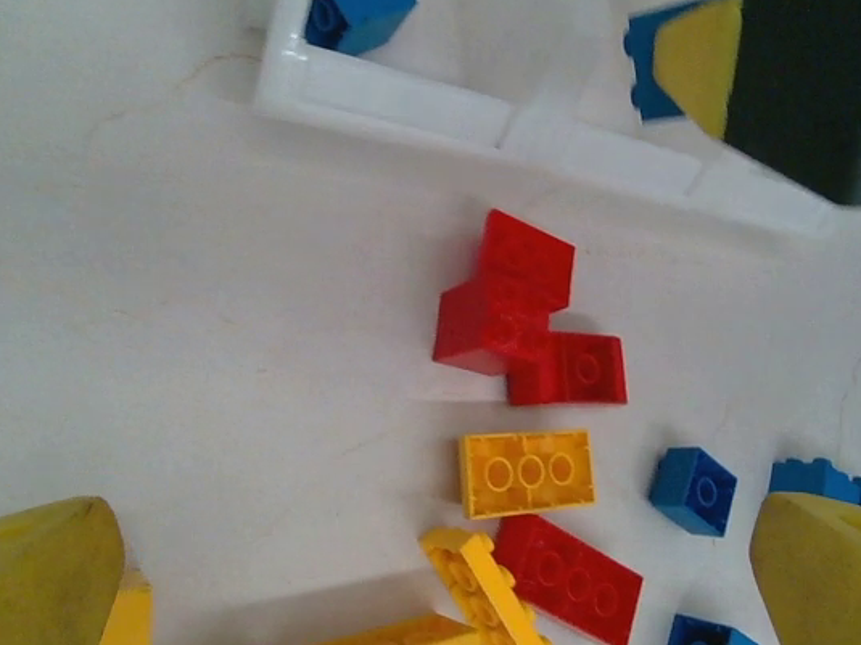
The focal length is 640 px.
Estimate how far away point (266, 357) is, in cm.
23.7
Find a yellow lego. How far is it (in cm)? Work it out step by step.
Pixel: (528, 472)
Endpoints: (523, 432), (529, 511)
Size in pixels = sqrt((529 - 523)^2 + (511 - 432)^2) = 79 px
Physical size: about 3.1 cm
Distance from the camera = focal length * physical size / size in pixels = 640 * 3.1 / 79 = 25.1 cm
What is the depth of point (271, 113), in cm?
23.1
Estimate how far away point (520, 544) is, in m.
0.25
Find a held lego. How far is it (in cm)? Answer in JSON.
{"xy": [644, 41], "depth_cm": 18.6}
